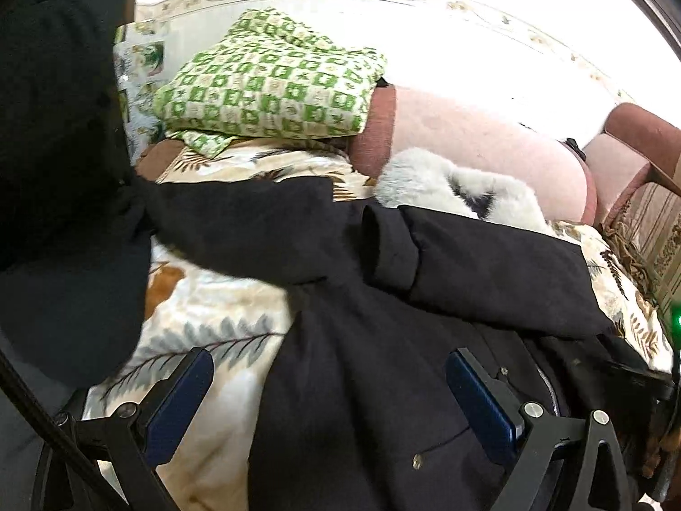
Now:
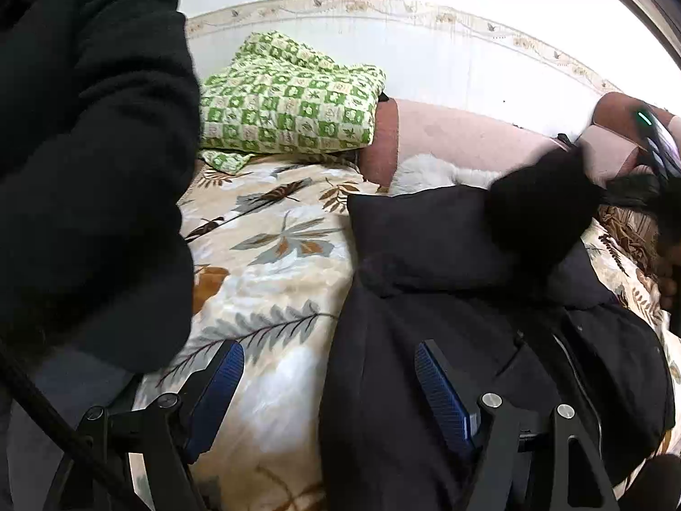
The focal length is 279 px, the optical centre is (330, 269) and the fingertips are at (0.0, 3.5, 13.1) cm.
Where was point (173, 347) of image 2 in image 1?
[119, 358]
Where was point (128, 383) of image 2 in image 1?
[72, 395]
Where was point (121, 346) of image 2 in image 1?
[63, 359]
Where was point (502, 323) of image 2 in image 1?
[484, 353]
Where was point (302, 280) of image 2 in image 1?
[260, 291]
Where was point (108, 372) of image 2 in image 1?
[48, 383]
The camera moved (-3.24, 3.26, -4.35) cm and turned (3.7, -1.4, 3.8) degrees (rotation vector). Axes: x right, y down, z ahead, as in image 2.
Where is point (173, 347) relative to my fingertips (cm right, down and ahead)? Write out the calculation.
Match in image 1: (119, 358)
Lens distortion: too large to triangulate
Depth: about 24.3 cm
Right of the camera: about -16.0 cm
Down from the camera: about 7.9 cm
From the fingertips = (right, down, depth) - fingertips = (-16.0, 7.9, 24.3) - (0.0, 3.5, 13.1) = (-16.0, 4.4, 11.2) cm
Between the fingers? no
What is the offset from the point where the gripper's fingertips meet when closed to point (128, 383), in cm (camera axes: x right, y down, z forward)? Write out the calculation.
Match in image 1: (72, 395)
Lens distortion: too large to triangulate
Depth: about 19.1 cm
Right of the camera: about -18.6 cm
Down from the camera: about 10.5 cm
From the fingertips = (right, down, depth) - fingertips = (-18.6, 10.5, 19.1) - (0.0, 3.5, 13.1) = (-18.6, 7.0, 6.0) cm
Between the fingers? no
